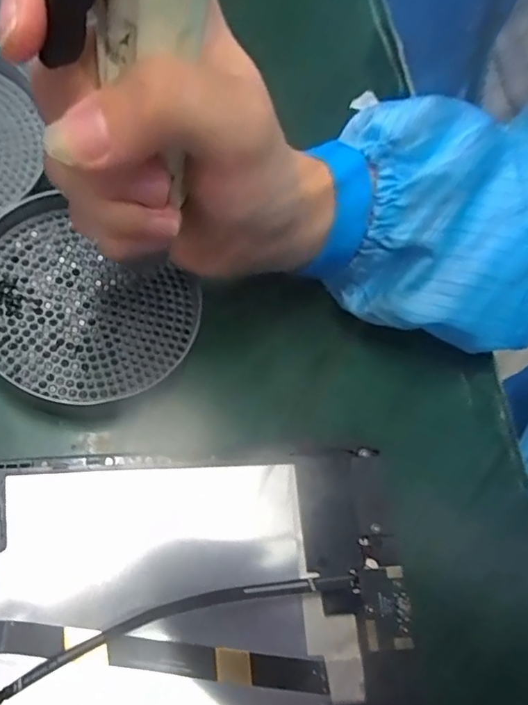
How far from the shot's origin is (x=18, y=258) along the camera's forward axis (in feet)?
0.924

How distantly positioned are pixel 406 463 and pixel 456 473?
0.091ft

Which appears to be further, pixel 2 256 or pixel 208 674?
pixel 2 256

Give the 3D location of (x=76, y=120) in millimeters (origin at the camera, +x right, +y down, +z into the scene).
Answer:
(-59, -65, 182)

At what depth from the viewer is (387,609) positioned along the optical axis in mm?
226

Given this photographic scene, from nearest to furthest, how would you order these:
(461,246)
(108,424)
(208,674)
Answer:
(208,674) → (108,424) → (461,246)

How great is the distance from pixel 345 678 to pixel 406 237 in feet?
0.660

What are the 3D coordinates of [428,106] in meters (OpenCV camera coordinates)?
(0.068, -0.098, 0.300)

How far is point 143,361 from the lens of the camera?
273mm

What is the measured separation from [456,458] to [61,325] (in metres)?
0.225

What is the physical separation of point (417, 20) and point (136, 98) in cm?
62.3

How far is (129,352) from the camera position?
274 millimetres

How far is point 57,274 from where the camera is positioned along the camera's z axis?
0.928 feet

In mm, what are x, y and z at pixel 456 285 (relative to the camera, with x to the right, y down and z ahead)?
(88, -23, 295)

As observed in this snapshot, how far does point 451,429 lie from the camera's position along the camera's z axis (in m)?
0.314

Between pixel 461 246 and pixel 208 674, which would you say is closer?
pixel 208 674

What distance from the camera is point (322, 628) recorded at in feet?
0.711

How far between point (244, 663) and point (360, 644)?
53 mm

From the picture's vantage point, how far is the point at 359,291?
0.997 feet

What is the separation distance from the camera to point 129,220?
0.212 meters

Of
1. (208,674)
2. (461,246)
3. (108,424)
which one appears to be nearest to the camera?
(208,674)

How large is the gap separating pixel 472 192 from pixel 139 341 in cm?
16.3
